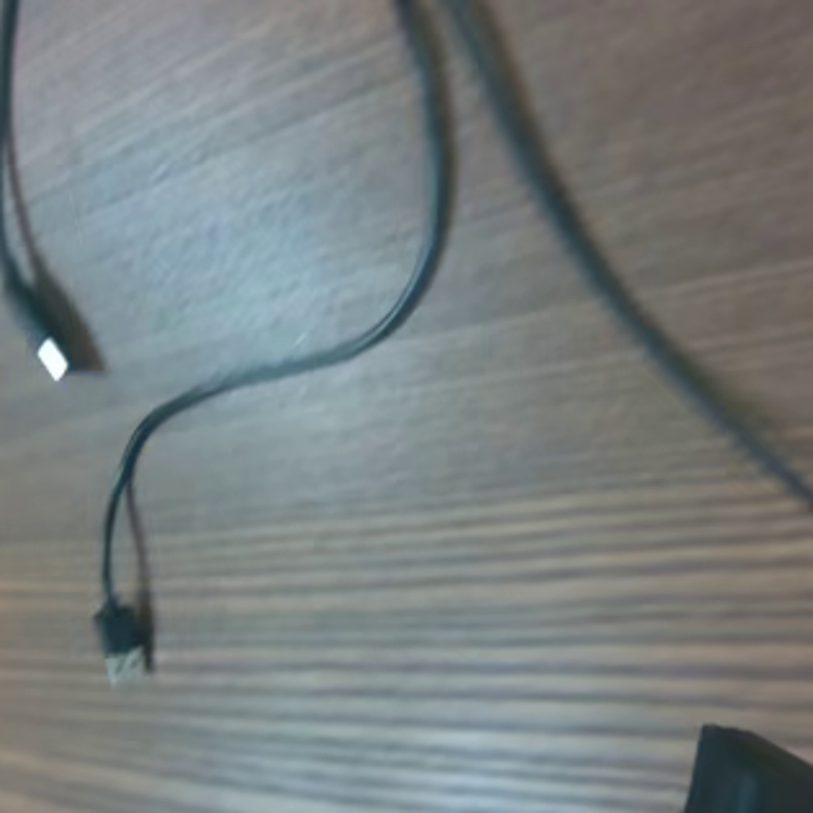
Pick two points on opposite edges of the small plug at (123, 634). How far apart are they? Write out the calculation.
True size ≈ 3.0 cm
Edge pixels: (115, 599), (133, 677)
Size in pixels = √((133 - 115)² + (677 - 599)²) = 80 px
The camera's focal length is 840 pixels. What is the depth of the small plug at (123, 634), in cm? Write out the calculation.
Distance = focal length × true size / size in pixels = 840 × 3.0 / 80 = 31.5 cm
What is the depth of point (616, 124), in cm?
18.8
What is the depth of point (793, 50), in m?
0.168
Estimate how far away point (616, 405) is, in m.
0.200
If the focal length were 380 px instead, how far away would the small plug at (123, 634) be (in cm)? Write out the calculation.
Distance = focal length × true size / size in pixels = 380 × 3.0 / 80 = 14.2 cm
